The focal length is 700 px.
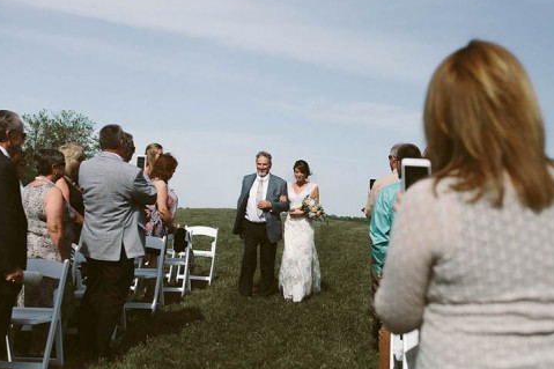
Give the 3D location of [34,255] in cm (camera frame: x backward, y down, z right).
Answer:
(-734, 73, -251)

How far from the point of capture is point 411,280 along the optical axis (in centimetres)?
201

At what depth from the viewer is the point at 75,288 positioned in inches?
333

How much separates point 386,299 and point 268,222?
33.0 feet

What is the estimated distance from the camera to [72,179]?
31.6 ft

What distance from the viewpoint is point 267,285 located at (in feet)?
40.5

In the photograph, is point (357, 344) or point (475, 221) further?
point (357, 344)

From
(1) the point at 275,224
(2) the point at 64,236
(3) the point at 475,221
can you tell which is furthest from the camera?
(1) the point at 275,224

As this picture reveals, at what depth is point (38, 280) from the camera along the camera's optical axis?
5857 millimetres

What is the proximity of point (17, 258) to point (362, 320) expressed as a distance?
5808mm

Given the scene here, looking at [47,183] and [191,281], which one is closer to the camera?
[47,183]

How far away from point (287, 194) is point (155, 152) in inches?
103

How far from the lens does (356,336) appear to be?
9225 mm

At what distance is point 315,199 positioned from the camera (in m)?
12.4

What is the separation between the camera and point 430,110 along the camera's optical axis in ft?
6.79

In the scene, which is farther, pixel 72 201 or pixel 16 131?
pixel 72 201

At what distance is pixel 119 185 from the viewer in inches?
288

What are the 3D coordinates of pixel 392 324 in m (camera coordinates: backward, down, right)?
(-2.14, 0.43, 0.35)

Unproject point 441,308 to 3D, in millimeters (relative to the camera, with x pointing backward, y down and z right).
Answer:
(-1999, 355, 471)

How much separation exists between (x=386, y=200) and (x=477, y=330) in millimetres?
4496

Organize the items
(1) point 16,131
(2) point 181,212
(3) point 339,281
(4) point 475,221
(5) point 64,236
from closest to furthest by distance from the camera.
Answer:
1. (4) point 475,221
2. (1) point 16,131
3. (5) point 64,236
4. (3) point 339,281
5. (2) point 181,212

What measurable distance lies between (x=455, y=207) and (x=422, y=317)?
1.21 feet

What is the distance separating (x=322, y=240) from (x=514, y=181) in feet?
74.8
